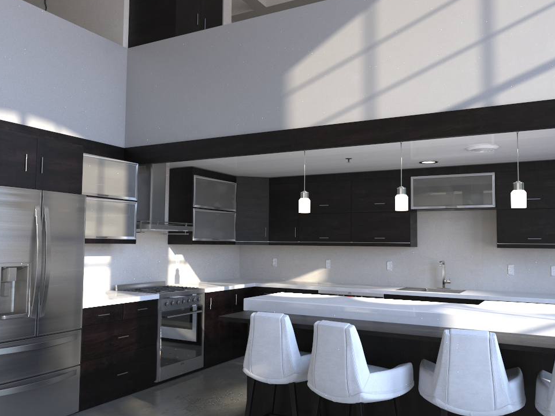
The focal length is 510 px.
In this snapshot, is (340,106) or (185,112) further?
(185,112)

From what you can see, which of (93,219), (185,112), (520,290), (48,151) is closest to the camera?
(48,151)

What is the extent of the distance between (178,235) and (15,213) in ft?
8.17

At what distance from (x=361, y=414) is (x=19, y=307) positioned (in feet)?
8.31

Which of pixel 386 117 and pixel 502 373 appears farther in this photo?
pixel 386 117

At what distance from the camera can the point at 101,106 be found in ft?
17.2

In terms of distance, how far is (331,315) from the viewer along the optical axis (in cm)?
361

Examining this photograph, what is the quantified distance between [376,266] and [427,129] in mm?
2863

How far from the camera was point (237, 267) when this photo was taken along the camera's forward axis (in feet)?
24.3

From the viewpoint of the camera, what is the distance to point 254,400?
3863mm

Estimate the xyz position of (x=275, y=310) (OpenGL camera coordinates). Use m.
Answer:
(-0.02, -0.77, -3.83)

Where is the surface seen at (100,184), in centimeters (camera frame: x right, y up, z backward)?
(-165, 22, -475)

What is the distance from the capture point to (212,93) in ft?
16.3

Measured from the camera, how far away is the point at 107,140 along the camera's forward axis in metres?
5.28

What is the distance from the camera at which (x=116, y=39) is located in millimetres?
5620

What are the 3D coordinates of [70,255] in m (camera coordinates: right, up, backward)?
(-1.64, -0.38, -4.04)

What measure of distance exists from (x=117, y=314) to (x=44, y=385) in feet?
2.93

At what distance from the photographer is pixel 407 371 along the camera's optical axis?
117 inches

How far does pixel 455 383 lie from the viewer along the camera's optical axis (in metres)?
2.66

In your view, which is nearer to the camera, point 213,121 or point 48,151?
point 48,151

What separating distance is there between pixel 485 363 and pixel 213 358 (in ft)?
12.1

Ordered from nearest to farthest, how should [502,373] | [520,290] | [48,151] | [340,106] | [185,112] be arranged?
1. [502,373]
2. [48,151]
3. [340,106]
4. [185,112]
5. [520,290]

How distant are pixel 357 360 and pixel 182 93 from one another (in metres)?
3.38
